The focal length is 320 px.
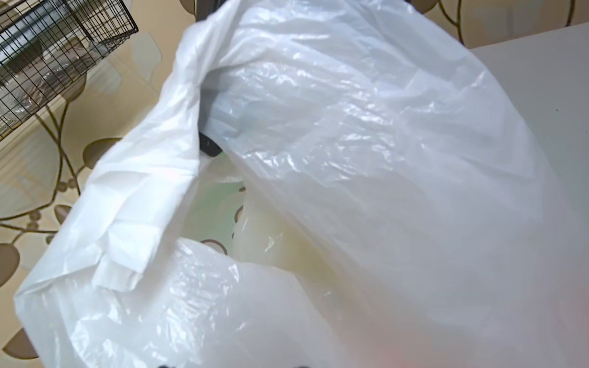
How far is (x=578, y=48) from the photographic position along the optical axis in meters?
0.485

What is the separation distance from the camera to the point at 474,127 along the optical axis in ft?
0.461

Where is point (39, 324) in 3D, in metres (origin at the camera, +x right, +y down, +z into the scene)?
(-0.088, 0.046, 0.092)

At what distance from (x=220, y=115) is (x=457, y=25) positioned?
2.119ft

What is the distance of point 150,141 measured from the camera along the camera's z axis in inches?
4.36

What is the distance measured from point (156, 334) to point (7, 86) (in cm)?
52.8

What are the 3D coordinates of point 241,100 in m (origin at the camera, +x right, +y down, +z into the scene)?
(-0.023, -0.032, 0.130)

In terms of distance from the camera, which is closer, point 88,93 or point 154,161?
point 154,161

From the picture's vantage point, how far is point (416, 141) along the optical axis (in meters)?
0.134

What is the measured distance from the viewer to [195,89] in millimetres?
117

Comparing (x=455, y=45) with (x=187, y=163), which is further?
(x=455, y=45)

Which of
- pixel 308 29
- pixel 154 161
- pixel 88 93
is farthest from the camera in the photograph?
pixel 88 93

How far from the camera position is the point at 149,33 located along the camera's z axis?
594mm

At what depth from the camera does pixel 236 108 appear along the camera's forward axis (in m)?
0.131

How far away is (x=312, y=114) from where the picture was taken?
132 millimetres

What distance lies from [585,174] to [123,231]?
427mm

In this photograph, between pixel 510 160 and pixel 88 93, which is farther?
pixel 88 93

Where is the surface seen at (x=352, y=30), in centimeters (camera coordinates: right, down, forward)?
(2.0, -5.5, 13.2)

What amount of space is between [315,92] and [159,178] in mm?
68

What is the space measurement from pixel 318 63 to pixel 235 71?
0.106 ft

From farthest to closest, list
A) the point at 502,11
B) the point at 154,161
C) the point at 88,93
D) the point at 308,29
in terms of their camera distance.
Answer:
the point at 502,11 > the point at 88,93 > the point at 308,29 > the point at 154,161

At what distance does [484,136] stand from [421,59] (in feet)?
0.123

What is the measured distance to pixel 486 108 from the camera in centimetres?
14.2
